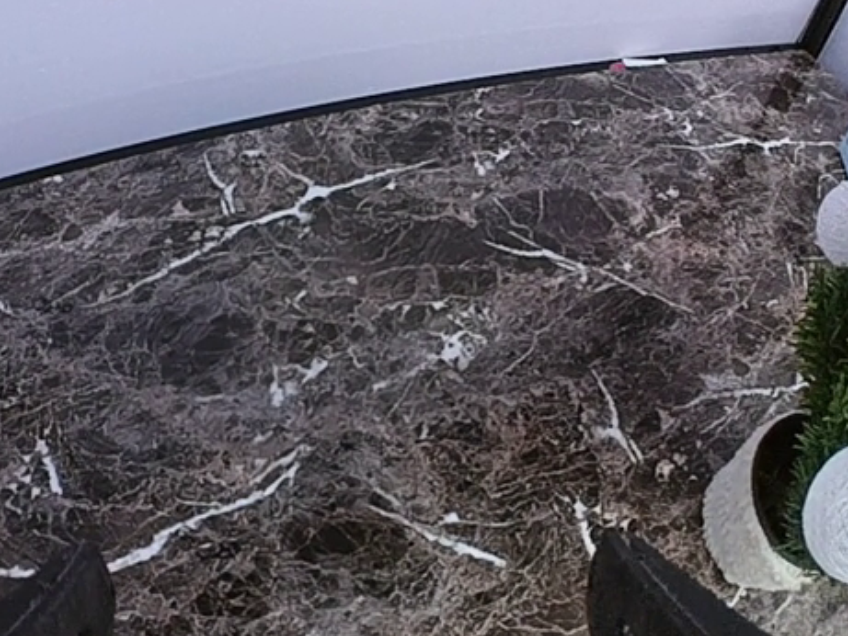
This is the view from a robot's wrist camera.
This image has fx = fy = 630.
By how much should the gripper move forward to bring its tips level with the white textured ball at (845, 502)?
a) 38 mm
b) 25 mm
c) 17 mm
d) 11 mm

a

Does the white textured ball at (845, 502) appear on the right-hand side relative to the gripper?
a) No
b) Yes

b

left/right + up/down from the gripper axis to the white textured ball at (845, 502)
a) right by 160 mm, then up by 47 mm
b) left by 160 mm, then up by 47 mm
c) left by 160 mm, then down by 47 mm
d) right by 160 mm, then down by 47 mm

d

